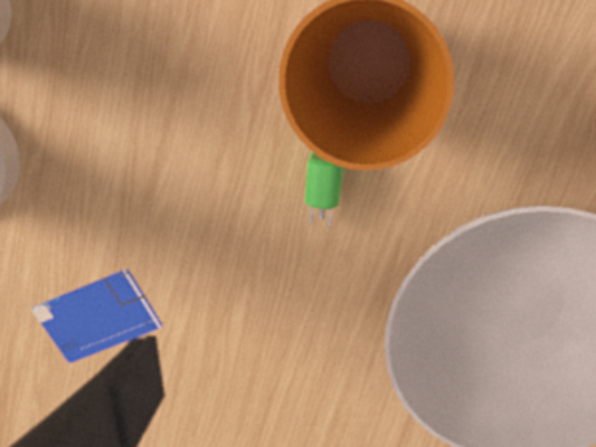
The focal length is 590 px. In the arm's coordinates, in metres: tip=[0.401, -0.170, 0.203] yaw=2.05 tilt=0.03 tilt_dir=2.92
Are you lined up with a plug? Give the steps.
Plug: at (323, 187)
Spot straight below the gripper: (380, 149)
Offset right in the image ~ -0.035 m
Offset up in the image ~ -0.038 m
Image right, in the arm's axes = (cos(yaw), sin(yaw)) = (cos(2.05), sin(2.05)) = (-0.461, 0.887)
Image up, in the arm's axes = (-sin(yaw), cos(yaw)) = (-0.887, -0.461)
Move = offset right * image right + offset up * image up = -0.035 * (-0.461, 0.887) + (-0.038) * (-0.887, -0.461) = (0.050, -0.014) m
Goal = tip + move = (0.401, -0.170) + (0.050, -0.014) = (0.451, -0.184) m
Distance to move = sqrt(0.050**2 + (-0.014)**2) = 0.052 m
Lined up (within 0.02 m)? 0.052 >= 0.02, so no
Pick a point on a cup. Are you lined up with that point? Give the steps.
Cup: at (367, 81)
Spot straight below the gripper: (380, 149)
Offset right in the image ~ -0.009 m
Offset up in the image ~ 0.024 m
Image right, in the arm's axes = (cos(yaw), sin(yaw)) = (cos(2.05), sin(2.05)) = (-0.461, 0.887)
Image up, in the arm's axes = (-sin(yaw), cos(yaw)) = (-0.887, -0.461)
Move = offset right * image right + offset up * image up = -0.009 * (-0.461, 0.887) + 0.024 * (-0.887, -0.461) = (-0.017, -0.019) m
Goal = tip + move = (0.401, -0.170) + (-0.017, -0.019) = (0.384, -0.189) m
Distance to move = sqrt((-0.017)**2 + (-0.019)**2) = 0.025 m
Lined up (within 0.02 m)? 0.025 >= 0.02, so no
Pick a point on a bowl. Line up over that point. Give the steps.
Bowl: at (525, 329)
Spot straight below the gripper: (380, 149)
Offset right in the image ~ 0.113 m
Offset up in the image ~ -0.161 m
Image right, in the arm's axes = (cos(yaw), sin(yaw)) = (cos(2.05), sin(2.05)) = (-0.461, 0.887)
Image up, in the arm's axes = (-sin(yaw), cos(yaw)) = (-0.887, -0.461)
Move = offset right * image right + offset up * image up = 0.113 * (-0.461, 0.887) + (-0.161) * (-0.887, -0.461) = (0.091, 0.174) m
Goal = tip + move = (0.401, -0.170) + (0.091, 0.174) = (0.492, 0.004) m
Distance to move = sqrt(0.091**2 + 0.174**2) = 0.196 m
Lined up to begin with (within 0.02 m)? 0.196 >= 0.02, so no
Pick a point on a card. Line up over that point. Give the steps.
Card: at (97, 315)
Spot straight below the gripper: (380, 149)
Offset right in the image ~ -0.215 m
Offset up in the image ~ -0.155 m
Image right, in the arm's axes = (cos(yaw), sin(yaw)) = (cos(2.05), sin(2.05)) = (-0.461, 0.887)
Image up, in the arm's axes = (-sin(yaw), cos(yaw)) = (-0.887, -0.461)
Move = offset right * image right + offset up * image up = -0.215 * (-0.461, 0.887) + (-0.155) * (-0.887, -0.461) = (0.237, -0.119) m
Goal = tip + move = (0.401, -0.170) + (0.237, -0.119) = (0.638, -0.289) m
Distance to move = sqrt(0.237**2 + (-0.119)**2) = 0.265 m
Lined up to begin with (within 0.02 m)? 0.265 >= 0.02, so no
